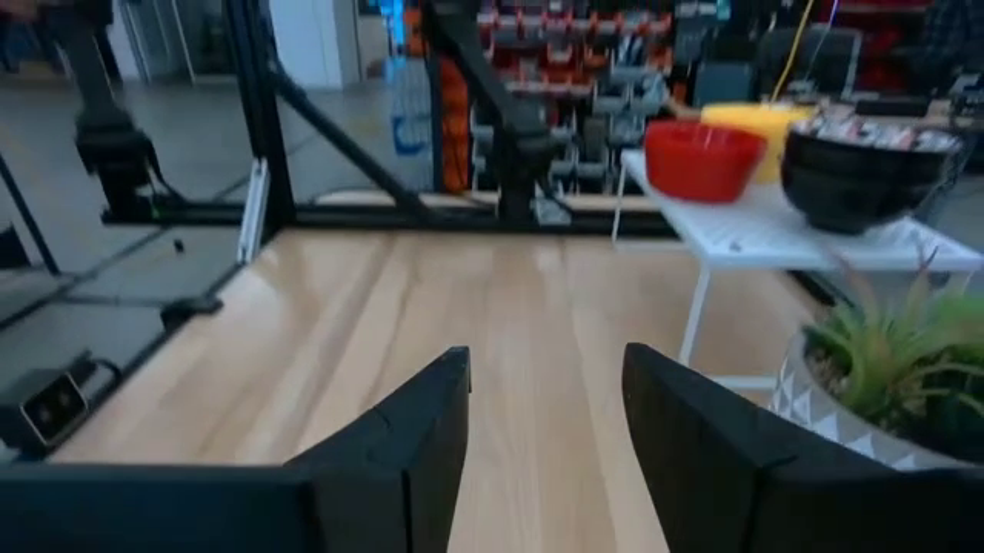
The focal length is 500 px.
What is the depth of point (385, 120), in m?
3.871
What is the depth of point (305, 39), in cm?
460.1
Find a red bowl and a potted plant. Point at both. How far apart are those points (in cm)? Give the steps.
Red bowl: at (701, 155), depth ≈ 47.5 cm
Potted plant: at (880, 386), depth ≈ 25.1 cm
Offset across the image ≈ 17.2 cm
Depth offset = 47.5 − 25.1 = 22.4 cm
Straight-line distance = √(offset across the image² + depth offset²) = √(17.2² + 22.4²) = 28.2 cm
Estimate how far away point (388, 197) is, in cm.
84.0
